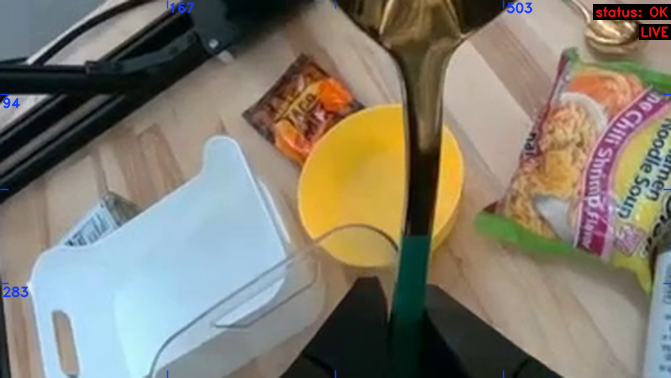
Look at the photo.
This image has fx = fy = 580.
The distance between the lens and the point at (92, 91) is 22.1 inches.
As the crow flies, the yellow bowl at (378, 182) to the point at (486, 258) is 3.8 inches.
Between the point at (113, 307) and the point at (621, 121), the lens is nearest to the point at (621, 121).
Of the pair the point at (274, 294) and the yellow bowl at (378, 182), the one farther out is the yellow bowl at (378, 182).
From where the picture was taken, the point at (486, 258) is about 15.7 inches away.
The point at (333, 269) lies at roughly 17.2 inches from the camera.
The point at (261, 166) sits 19.9 inches from the camera.
